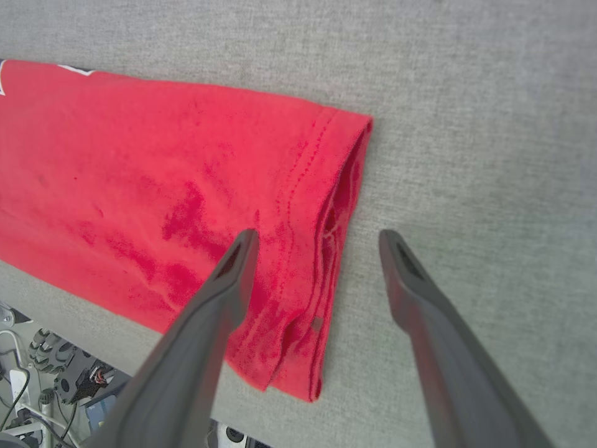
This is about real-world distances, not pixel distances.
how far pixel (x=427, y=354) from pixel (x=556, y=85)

~10.0 cm

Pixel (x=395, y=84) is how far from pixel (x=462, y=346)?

~9.4 cm

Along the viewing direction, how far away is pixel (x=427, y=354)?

~7.0 cm

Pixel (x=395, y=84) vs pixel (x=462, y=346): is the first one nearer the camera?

no

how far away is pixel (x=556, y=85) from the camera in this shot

~9.5 cm

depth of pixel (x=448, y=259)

~11.4 cm

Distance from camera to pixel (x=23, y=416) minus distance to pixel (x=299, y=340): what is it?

~68.7 cm

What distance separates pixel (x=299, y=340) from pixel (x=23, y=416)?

~112.6 cm

